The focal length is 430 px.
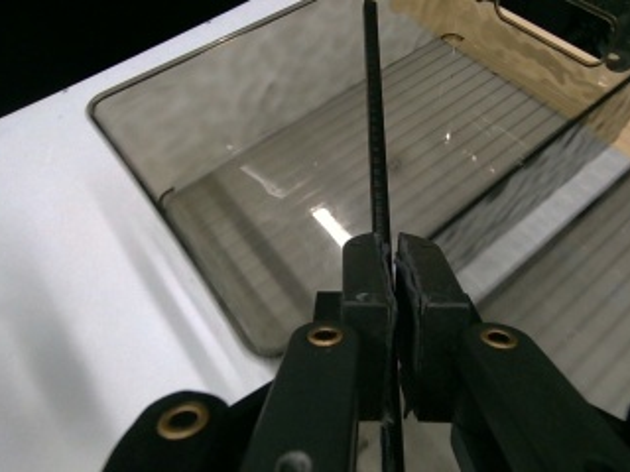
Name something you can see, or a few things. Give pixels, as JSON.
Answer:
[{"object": "black chopstick", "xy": [377, 126]}]

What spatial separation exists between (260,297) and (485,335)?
0.171m

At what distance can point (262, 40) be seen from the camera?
0.238 m

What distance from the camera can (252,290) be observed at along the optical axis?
0.759ft

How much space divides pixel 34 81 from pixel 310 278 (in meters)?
0.303

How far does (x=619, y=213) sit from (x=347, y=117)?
0.174m

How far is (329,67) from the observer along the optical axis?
0.280m

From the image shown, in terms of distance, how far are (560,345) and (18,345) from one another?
0.272 m

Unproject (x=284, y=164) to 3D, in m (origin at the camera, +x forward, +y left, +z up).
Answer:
(0.273, 0.019, 0.045)

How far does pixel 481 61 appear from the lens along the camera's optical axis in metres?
0.305

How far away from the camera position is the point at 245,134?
0.899 ft

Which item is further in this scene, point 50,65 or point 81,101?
point 50,65

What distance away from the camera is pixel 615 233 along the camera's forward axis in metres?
0.223

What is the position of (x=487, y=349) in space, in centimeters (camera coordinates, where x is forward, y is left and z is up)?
(6.5, -2.7, -1.8)

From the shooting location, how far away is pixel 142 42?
380 millimetres

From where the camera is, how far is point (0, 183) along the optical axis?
0.289 m

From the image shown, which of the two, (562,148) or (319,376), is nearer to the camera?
(319,376)

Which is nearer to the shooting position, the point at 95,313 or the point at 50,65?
the point at 95,313
